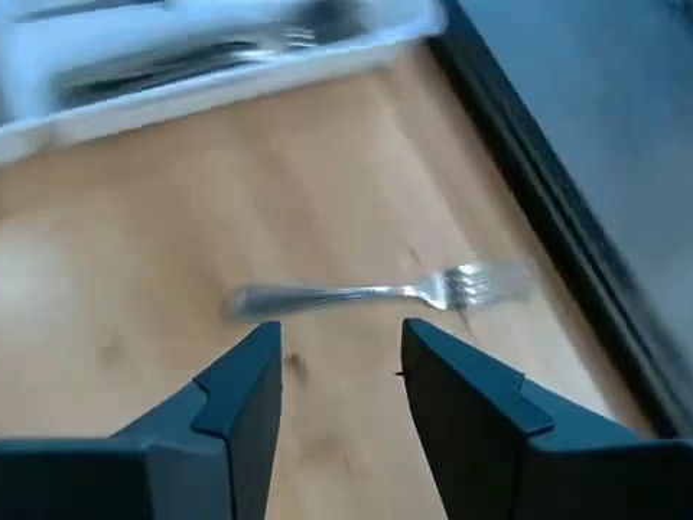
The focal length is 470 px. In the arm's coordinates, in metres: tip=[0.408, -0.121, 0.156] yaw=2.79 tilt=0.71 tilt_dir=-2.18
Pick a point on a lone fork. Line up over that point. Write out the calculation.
Lone fork: at (376, 293)
Spot straight below the gripper: (258, 385)
Offset right in the picture ≈ 0.073 m
Offset up in the picture ≈ 0.059 m
Picture right, in the arm's axes = (cos(yaw), sin(yaw)) = (cos(2.79), sin(2.79)) = (-0.939, 0.344)
Picture up, in the arm's axes = (-sin(yaw), cos(yaw)) = (-0.344, -0.939)
Move = offset right * picture right + offset up * picture up = 0.073 * (-0.939, 0.344) + 0.059 * (-0.344, -0.939) = (-0.089, -0.030) m
Goal = tip + move = (0.408, -0.121) + (-0.089, -0.030) = (0.319, -0.151) m
Distance to move = sqrt((-0.089)^2 + (-0.030)^2) = 0.094 m
Lined up before moving (within 0.02 m)? 0.094 >= 0.02, so no
